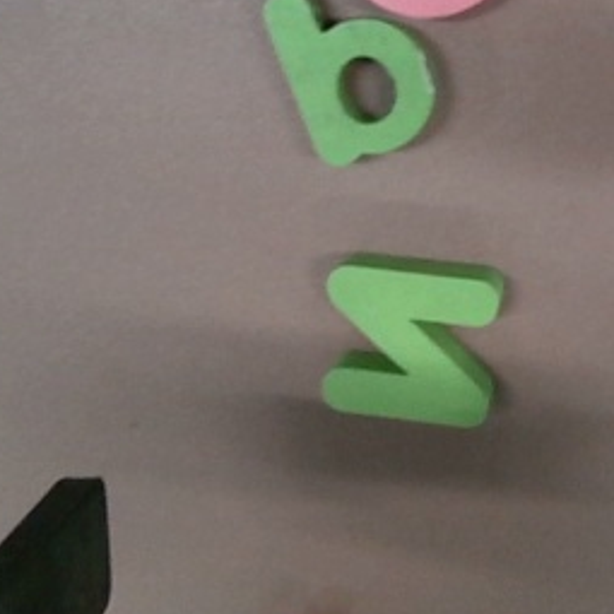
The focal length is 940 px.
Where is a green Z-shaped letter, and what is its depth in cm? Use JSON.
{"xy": [403, 304], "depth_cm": 17.4}
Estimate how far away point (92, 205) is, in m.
0.185
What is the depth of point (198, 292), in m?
0.186
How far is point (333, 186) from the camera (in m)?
0.178
